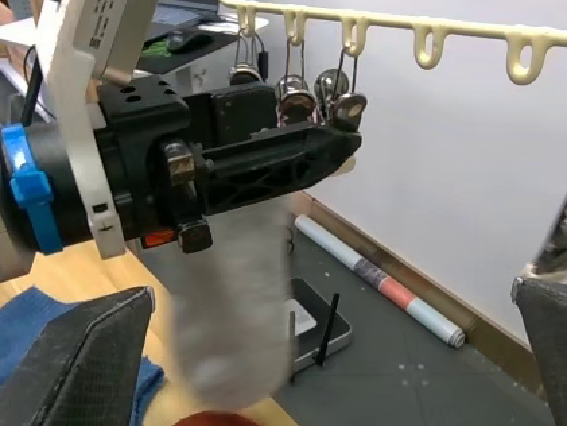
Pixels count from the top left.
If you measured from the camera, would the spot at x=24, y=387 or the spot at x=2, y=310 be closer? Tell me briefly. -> The spot at x=24, y=387 sits closer.
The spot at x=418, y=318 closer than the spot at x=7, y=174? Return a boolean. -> false
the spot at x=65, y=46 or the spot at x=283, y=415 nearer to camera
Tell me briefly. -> The spot at x=65, y=46, it seems.
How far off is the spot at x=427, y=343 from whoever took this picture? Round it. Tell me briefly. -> Depth: 115 cm.
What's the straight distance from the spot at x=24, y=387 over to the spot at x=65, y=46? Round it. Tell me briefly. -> approx 13 cm
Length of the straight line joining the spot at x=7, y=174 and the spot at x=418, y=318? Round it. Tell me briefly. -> My estimate is 112 cm.
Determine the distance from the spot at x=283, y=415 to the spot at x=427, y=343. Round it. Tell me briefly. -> approx 88 cm
